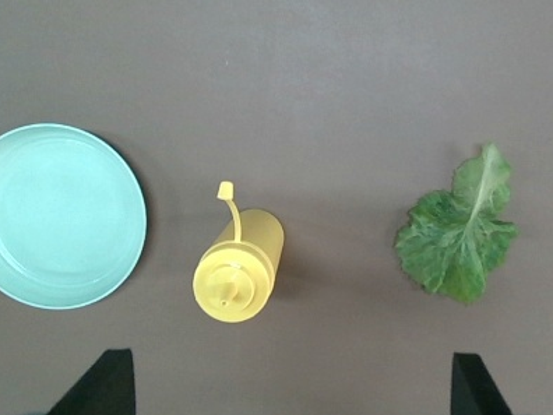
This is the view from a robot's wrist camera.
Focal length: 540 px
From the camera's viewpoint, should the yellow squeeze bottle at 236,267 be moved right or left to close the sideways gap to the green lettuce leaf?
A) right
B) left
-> A
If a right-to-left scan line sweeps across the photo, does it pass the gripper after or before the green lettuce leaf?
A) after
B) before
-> A
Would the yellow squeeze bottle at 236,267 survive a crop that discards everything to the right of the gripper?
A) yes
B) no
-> A
